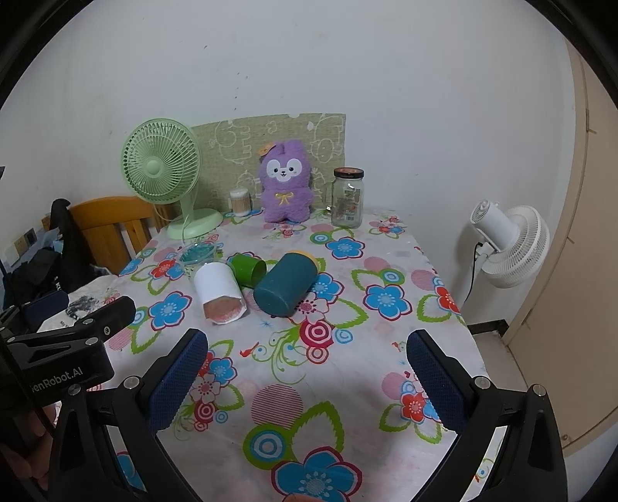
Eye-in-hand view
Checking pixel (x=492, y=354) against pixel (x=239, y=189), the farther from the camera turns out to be pixel (x=492, y=354).
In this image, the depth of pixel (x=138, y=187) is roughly 45cm.
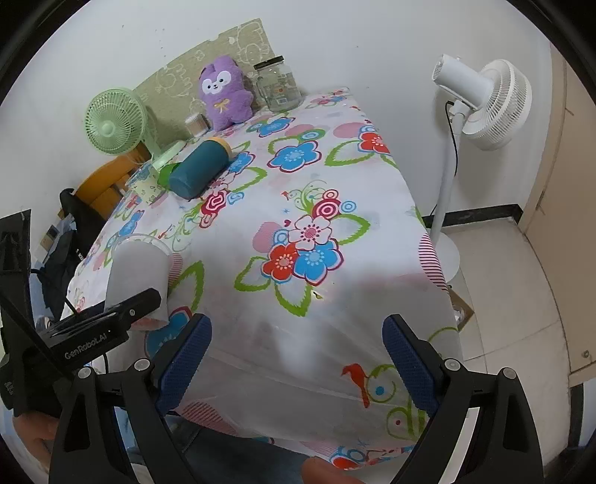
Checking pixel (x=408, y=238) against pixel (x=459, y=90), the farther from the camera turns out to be pixel (x=459, y=90).
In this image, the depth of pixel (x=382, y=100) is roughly 54cm.
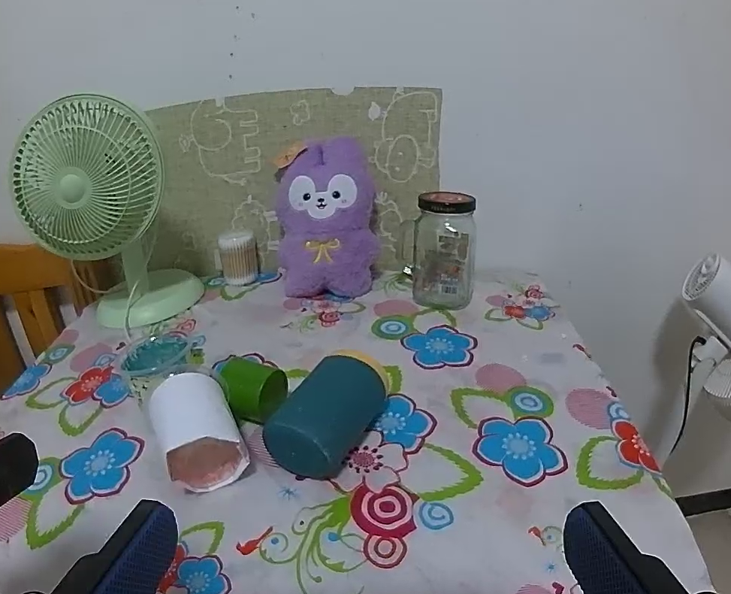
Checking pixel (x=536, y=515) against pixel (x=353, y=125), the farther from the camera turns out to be pixel (x=353, y=125).
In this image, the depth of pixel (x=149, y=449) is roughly 36cm.
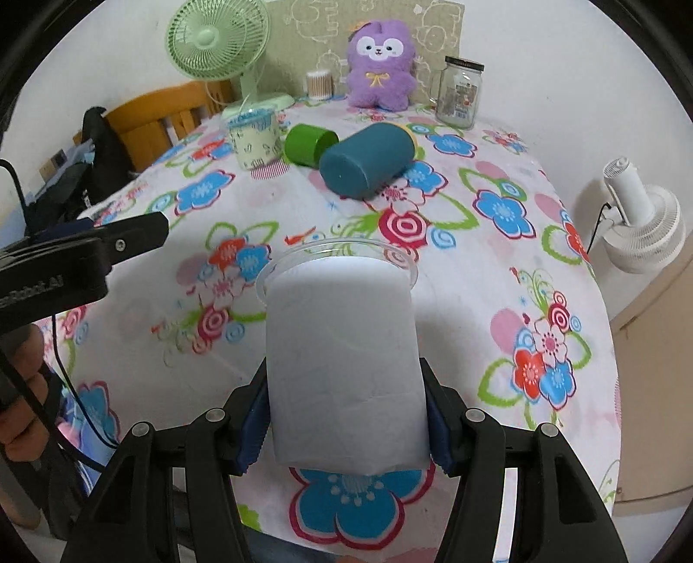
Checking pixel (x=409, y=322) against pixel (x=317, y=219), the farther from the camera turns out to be pixel (x=317, y=219).
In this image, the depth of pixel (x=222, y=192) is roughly 28cm.
